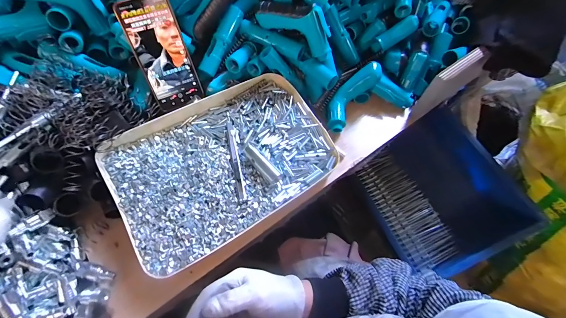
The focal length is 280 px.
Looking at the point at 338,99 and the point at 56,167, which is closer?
the point at 56,167

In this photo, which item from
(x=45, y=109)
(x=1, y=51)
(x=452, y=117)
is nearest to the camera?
(x=45, y=109)

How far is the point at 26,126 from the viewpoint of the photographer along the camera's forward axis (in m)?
0.383

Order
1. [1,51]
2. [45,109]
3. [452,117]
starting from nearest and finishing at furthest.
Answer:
[45,109]
[1,51]
[452,117]

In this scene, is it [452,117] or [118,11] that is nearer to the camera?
[118,11]

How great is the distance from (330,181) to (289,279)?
186 millimetres

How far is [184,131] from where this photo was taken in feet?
1.552

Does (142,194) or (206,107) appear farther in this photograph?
(206,107)

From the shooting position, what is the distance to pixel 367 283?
376 mm

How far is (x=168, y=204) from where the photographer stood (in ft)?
1.287

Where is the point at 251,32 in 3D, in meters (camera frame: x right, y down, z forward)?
(-0.056, -0.224, 0.495)

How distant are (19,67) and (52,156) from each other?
0.162 metres

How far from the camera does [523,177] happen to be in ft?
2.074

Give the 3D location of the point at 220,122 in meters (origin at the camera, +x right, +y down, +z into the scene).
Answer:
(-0.108, -0.063, 0.483)

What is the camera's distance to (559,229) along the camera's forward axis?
1.858ft

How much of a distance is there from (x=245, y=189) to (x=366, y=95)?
30.5 cm

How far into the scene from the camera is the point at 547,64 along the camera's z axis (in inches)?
17.69

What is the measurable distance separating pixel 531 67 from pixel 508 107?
1.827 feet

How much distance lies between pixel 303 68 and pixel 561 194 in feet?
1.795

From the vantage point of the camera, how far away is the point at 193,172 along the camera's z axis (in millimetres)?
423

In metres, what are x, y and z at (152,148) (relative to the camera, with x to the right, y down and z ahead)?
(-0.208, -0.016, 0.448)

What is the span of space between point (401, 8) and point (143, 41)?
0.460m

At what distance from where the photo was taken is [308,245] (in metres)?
0.600
